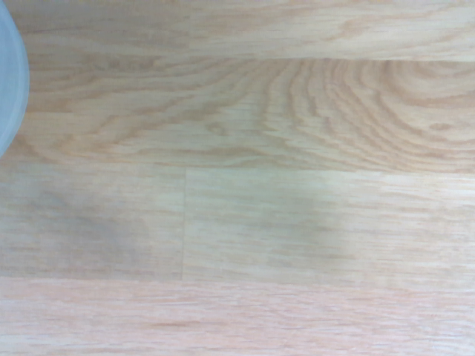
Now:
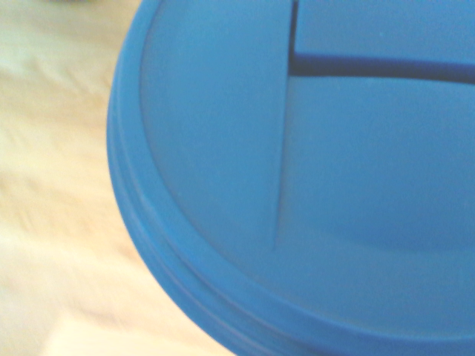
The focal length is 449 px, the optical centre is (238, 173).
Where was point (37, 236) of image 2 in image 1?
out of view
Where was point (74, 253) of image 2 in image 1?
out of view
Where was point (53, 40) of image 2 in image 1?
out of view
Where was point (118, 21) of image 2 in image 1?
out of view
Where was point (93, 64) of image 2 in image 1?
out of view
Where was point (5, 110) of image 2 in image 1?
out of view
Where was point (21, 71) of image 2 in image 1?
out of view
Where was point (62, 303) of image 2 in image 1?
out of view
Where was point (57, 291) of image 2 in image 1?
out of view
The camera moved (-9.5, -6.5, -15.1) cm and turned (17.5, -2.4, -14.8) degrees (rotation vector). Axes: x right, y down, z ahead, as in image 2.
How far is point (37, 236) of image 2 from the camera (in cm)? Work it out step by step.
In image 1: out of view, so can't triangulate
Depth by eye ≈ 37.9 cm
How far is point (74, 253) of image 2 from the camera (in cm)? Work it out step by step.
In image 1: out of view, so can't triangulate
Depth by eye ≈ 37.4 cm
